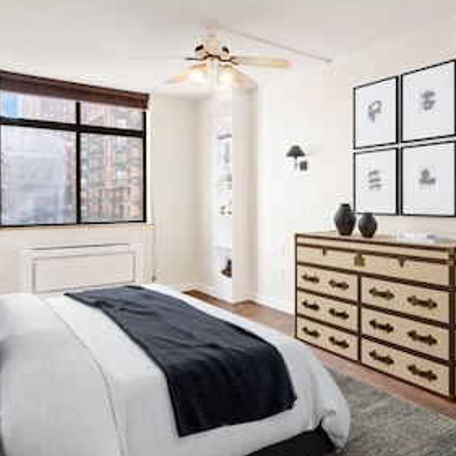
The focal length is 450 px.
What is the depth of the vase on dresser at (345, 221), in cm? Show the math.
Endpoints: (345, 203), (345, 236)
True size ≈ 27.1 cm
Size in pixels = 236 − 203 = 33 px
Depth = focal length × true size / size in pixels = 450 × 27.1 / 33 = 369.5 cm
